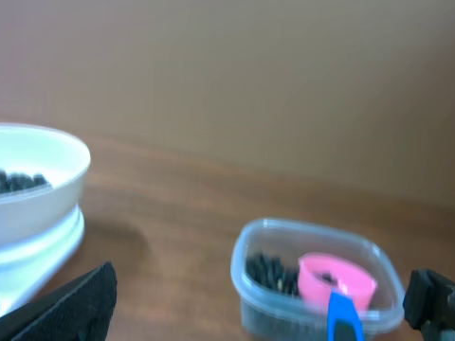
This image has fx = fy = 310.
Compute the lateral displacement of the pink scoop from the center of the fingertips. (in centimetres) Round it. Count right as positive.
9
So is the scale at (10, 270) closer to the fingertips, or the bowl at (17, 148)?
scale
How far must I push the gripper forward so the fingertips line up with the pink scoop in centimetres? Round it.
17
